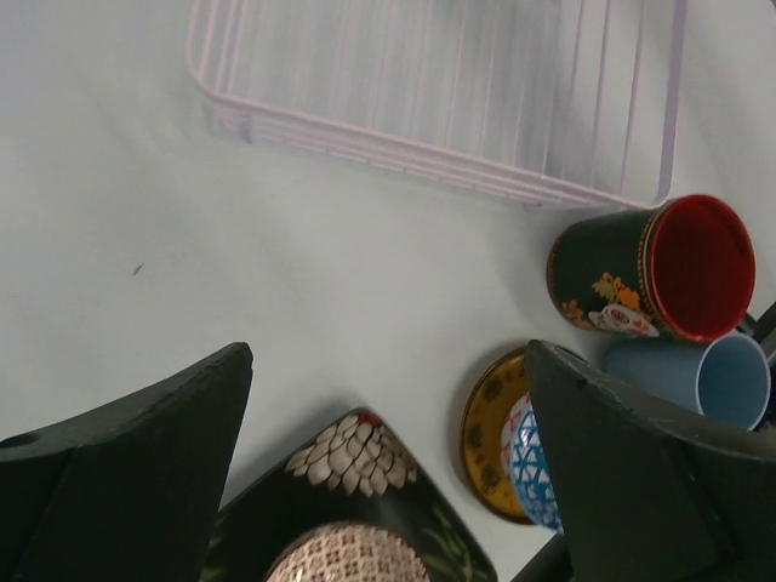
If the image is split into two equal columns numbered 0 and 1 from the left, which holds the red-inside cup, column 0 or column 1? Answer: column 1
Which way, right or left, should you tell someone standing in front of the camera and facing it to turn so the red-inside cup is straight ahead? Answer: left
